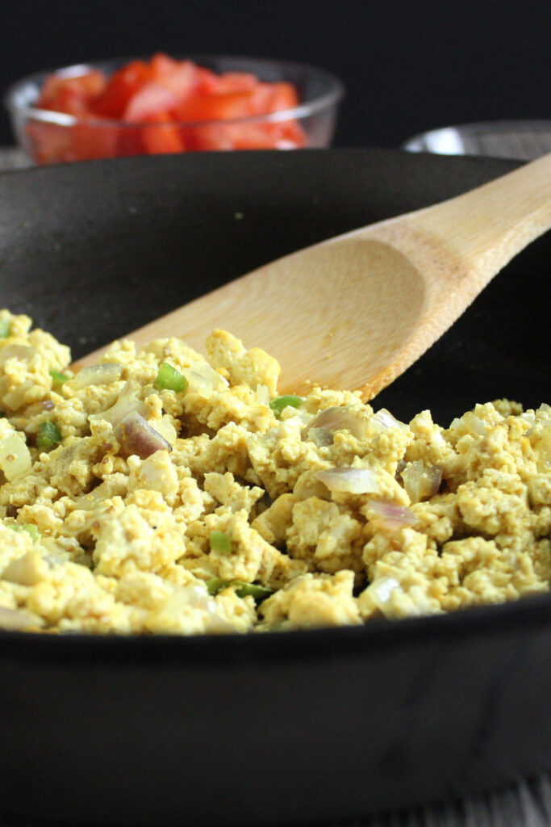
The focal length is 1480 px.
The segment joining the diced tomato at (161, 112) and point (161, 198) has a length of 14 cm.
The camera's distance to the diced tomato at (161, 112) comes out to 59 cm.
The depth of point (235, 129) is 57 cm.
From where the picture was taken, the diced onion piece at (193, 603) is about 29 cm away.
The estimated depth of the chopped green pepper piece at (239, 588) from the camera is 32 cm.
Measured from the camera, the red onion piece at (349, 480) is 32 cm away.
